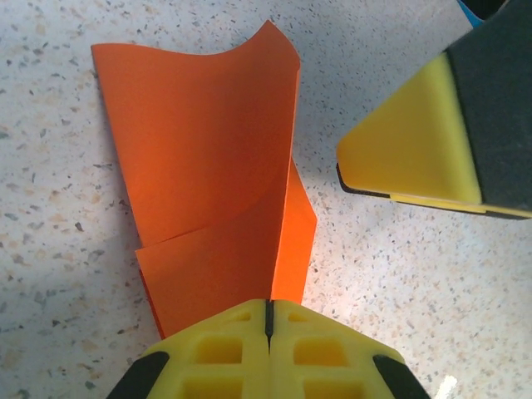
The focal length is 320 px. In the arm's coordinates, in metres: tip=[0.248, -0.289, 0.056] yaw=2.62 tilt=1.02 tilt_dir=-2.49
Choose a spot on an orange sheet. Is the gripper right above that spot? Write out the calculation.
Orange sheet: at (202, 124)
Going straight down, the gripper lands at: (208, 325)
Offset right in the picture ≈ -0.013 m
Offset up in the picture ≈ 0.092 m
Picture right, in the arm's axes = (cos(yaw), sin(yaw)) = (cos(2.62), sin(2.62)) = (-0.867, 0.498)
Picture up, in the arm's axes = (-sin(yaw), cos(yaw)) = (-0.498, -0.867)
Move = offset right × picture right + offset up × picture up = -0.013 × (-0.867, 0.498) + 0.092 × (-0.498, -0.867) = (-0.035, -0.086) m
Target = tip + move = (0.248, -0.289) + (-0.035, -0.086) = (0.213, -0.375) m
Length of the move = √((-0.035)² + (-0.086)²) = 0.093 m
Lined up (within 0.02 m)? 0.093 ≥ 0.02, so no
